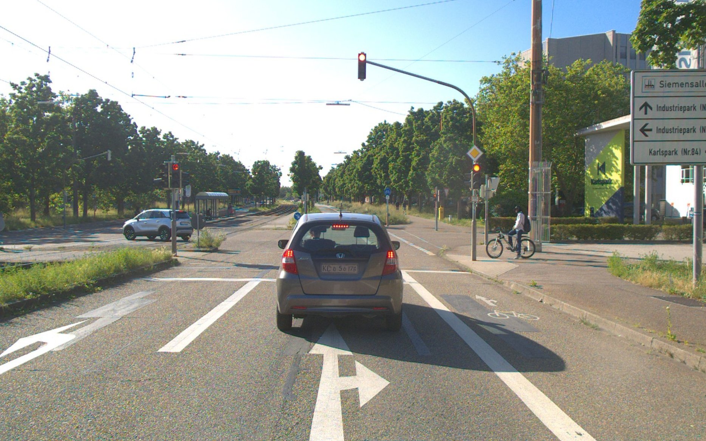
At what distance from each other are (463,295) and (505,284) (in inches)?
103

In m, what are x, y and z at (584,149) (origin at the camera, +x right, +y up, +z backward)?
(21.41, 6.22, -56.25)

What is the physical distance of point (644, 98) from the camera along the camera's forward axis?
12060 millimetres

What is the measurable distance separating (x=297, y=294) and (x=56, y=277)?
5.82m

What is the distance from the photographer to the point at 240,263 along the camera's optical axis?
1845cm

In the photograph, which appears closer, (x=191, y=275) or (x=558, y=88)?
(x=191, y=275)

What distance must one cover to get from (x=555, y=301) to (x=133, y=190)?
76.5 meters

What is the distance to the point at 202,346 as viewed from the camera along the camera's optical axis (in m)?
7.08

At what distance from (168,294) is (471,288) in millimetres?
6275

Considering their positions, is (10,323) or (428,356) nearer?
(428,356)

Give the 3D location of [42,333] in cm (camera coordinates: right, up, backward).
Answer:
(-387, -134, -762)

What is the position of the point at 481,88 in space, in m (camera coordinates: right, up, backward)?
(13.00, 12.82, -61.70)

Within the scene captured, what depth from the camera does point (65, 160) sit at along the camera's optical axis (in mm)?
56370

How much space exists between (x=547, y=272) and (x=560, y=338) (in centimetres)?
872

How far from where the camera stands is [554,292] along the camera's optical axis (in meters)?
11.4

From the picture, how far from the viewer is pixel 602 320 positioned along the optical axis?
8.95m

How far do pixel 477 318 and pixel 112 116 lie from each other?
226 feet

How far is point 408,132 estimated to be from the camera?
7941cm

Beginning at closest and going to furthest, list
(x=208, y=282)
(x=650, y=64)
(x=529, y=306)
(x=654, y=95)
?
(x=529, y=306) < (x=654, y=95) < (x=208, y=282) < (x=650, y=64)

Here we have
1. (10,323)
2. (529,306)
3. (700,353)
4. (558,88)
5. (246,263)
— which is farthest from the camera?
(558,88)

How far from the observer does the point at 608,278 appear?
14.3m

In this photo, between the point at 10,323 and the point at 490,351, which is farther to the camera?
the point at 10,323

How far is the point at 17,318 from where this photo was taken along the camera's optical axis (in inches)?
348
